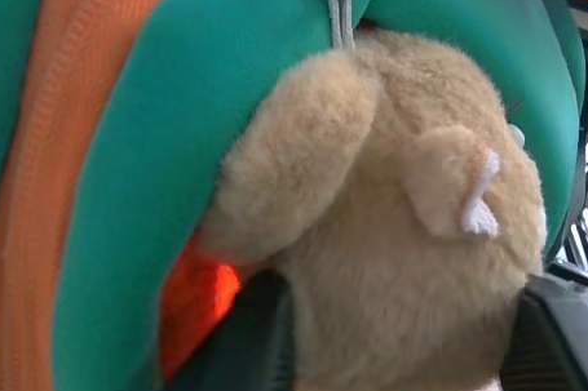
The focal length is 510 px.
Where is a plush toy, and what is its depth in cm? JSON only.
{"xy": [387, 283], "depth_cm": 8.6}
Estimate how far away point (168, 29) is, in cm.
6.9
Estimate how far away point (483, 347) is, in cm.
8.9
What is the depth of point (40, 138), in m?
0.072
